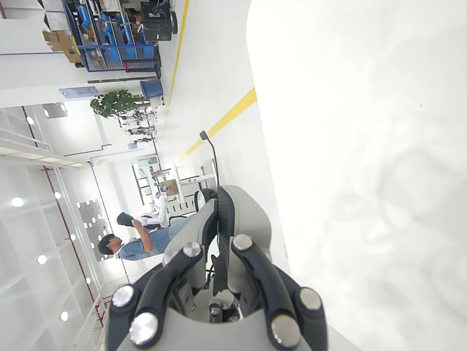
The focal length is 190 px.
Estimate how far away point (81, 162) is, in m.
6.207
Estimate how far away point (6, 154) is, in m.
4.531
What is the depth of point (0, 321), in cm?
333.0
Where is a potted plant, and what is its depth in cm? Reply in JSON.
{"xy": [107, 105], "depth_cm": 471.8}
